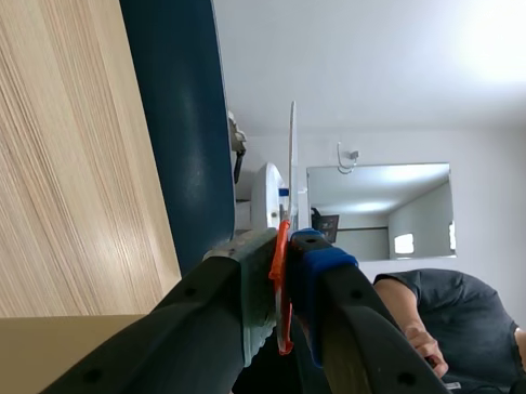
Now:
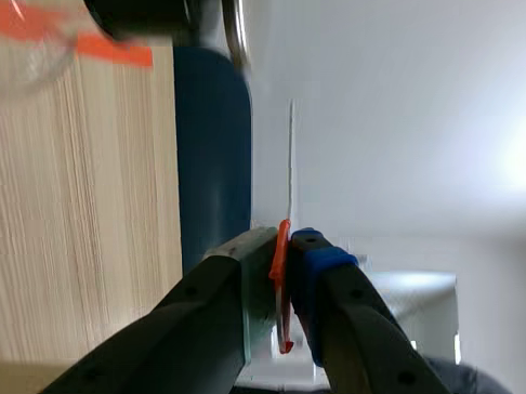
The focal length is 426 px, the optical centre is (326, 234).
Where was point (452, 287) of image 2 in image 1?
[446, 177]
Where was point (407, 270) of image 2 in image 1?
[399, 163]
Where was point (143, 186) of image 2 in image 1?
[96, 102]
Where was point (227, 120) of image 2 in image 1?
[185, 14]
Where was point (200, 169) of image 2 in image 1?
[163, 75]
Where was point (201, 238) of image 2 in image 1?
[176, 153]
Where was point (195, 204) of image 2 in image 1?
[163, 115]
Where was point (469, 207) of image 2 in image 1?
[461, 92]
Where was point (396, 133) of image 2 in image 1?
[381, 14]
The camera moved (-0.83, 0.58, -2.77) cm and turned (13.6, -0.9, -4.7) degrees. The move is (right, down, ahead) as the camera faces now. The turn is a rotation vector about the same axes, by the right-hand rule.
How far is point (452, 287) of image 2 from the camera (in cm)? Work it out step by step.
In image 1: (446, 177)
Lens distortion: small
Without the rotation = (446, 177) rotated by (-13.6, 0.9, 4.7) degrees = (453, 289)
Parallax in y = 289 - 287 = 2 px, too small to triangulate
Depth by eye ≈ 297.2 cm
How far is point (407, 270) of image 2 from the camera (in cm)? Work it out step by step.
In image 1: (399, 163)
Lens distortion: small
Without the rotation = (399, 163) rotated by (-13.6, 0.9, 4.7) degrees = (407, 271)
Parallax in y = 271 - 270 = 1 px, too small to triangulate
Depth by eye ≈ 299.4 cm
